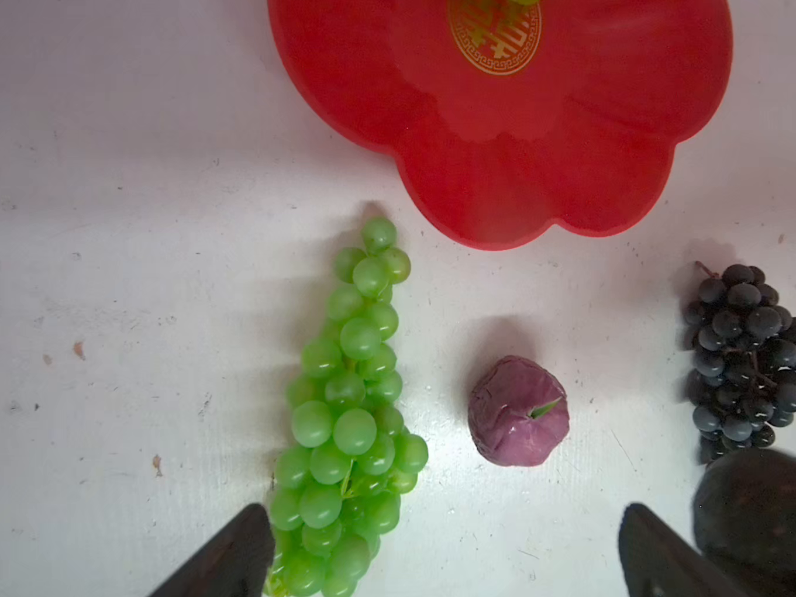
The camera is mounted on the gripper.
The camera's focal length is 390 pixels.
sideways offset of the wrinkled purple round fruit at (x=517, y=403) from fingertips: Right: 4.0 centimetres
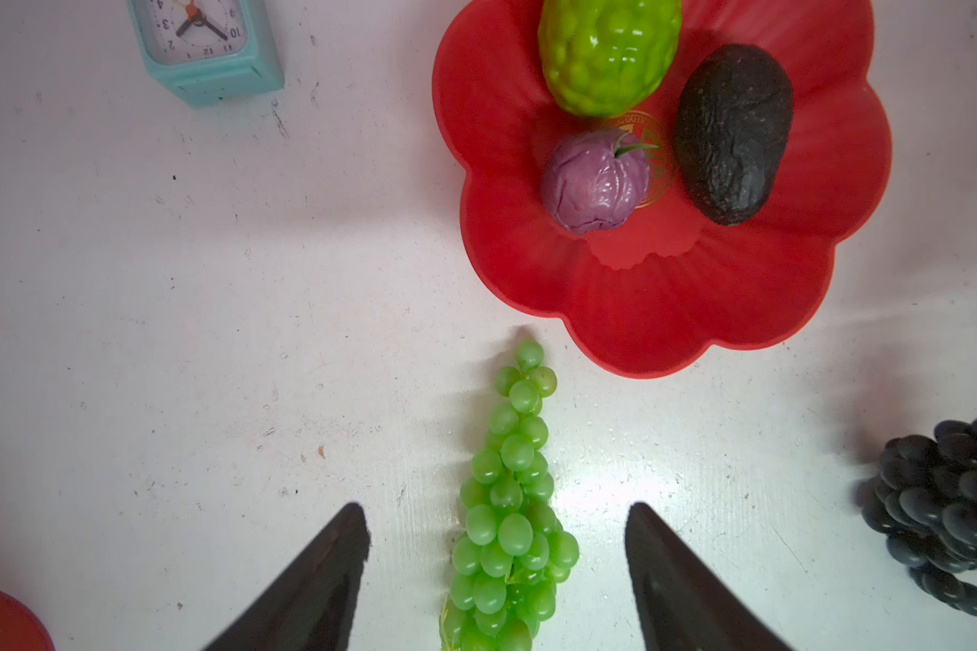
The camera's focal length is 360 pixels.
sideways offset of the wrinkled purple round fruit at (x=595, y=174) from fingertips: Right: 5.4 centimetres
